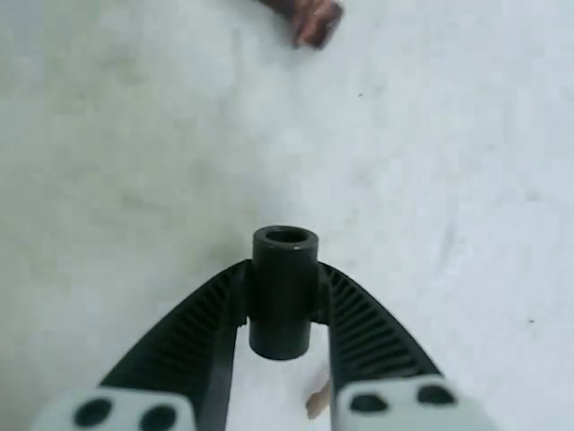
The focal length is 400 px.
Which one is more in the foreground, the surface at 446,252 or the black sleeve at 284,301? the black sleeve at 284,301
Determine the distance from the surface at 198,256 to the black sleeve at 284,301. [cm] approximately 4.6 centimetres
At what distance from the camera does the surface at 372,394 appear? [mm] approximately 77 millimetres
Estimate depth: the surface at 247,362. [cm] approximately 15.3 centimetres
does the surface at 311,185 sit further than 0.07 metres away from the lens yep
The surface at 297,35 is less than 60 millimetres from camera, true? nope
